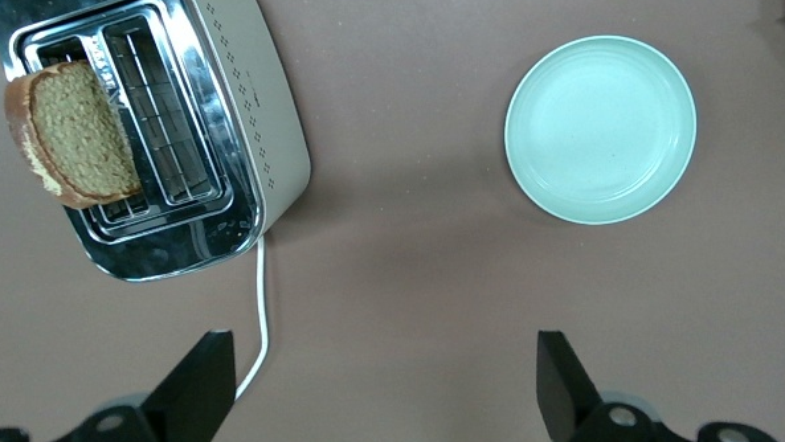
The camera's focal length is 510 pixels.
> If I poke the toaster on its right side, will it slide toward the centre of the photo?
no
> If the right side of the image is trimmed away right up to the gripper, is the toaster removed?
no
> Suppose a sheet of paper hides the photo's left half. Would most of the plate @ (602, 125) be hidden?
no
